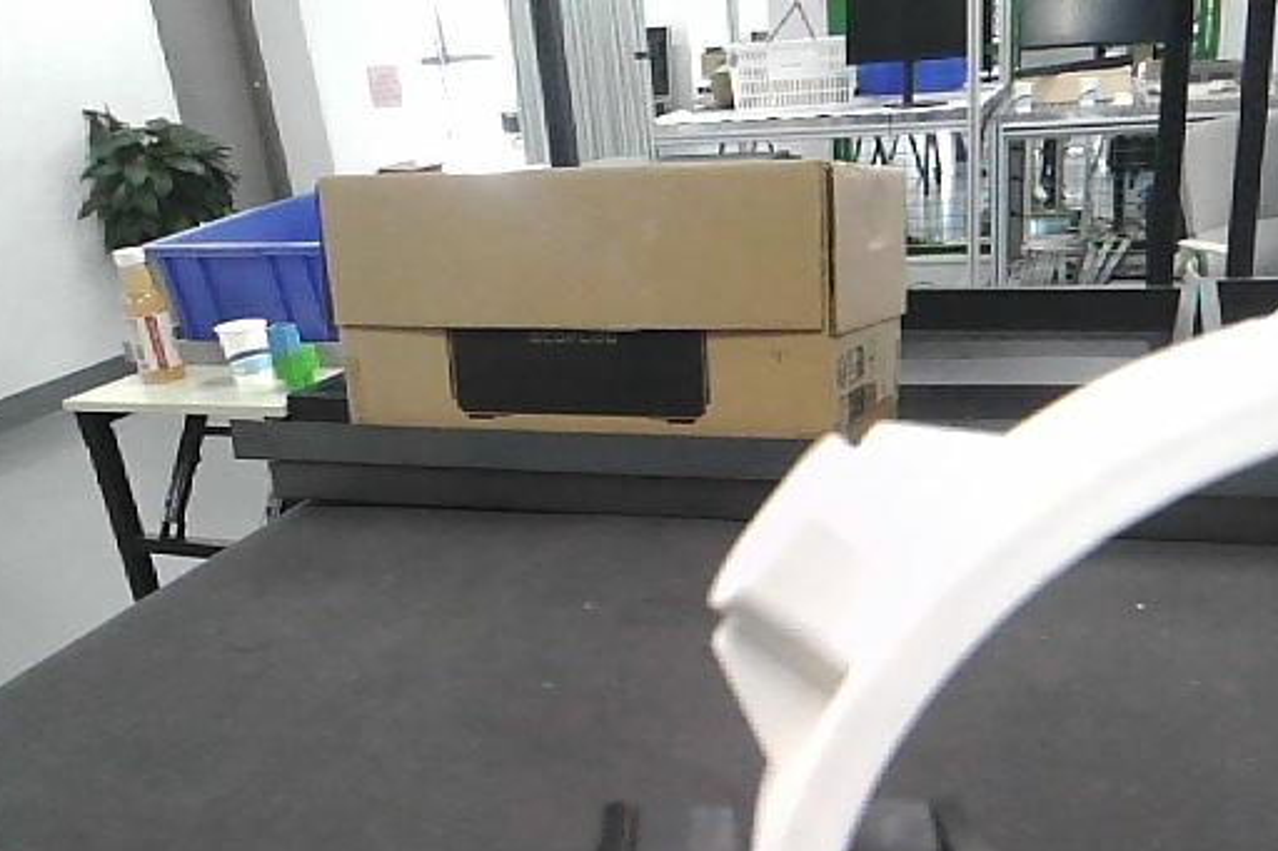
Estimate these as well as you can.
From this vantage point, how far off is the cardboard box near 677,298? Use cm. 100.0 cm
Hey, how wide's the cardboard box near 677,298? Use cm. 21.4 cm
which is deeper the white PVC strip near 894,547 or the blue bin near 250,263 the blue bin
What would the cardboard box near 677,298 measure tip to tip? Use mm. 505 mm
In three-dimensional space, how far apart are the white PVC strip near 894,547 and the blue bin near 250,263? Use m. 1.854 m
